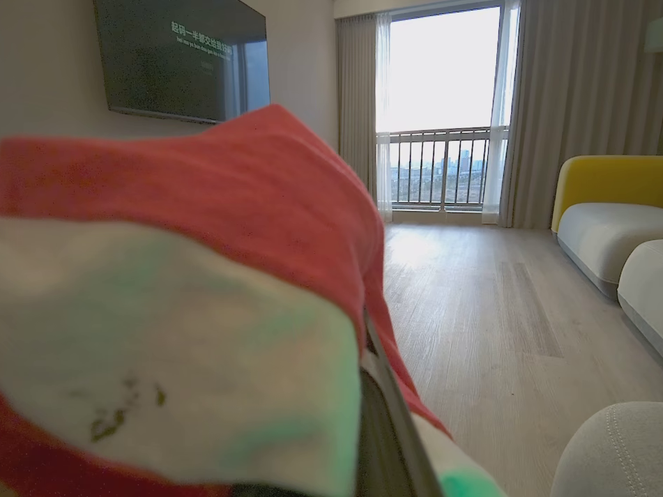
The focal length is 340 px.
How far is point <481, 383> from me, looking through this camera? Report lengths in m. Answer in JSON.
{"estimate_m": 1.01}
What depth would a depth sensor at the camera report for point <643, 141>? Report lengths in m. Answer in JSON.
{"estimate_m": 2.76}
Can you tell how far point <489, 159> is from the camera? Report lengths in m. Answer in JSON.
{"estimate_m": 3.30}
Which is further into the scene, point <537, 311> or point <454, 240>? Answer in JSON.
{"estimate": "point <454, 240>"}
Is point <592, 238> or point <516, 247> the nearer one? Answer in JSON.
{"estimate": "point <592, 238>"}
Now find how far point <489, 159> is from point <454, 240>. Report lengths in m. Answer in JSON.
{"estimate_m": 1.09}
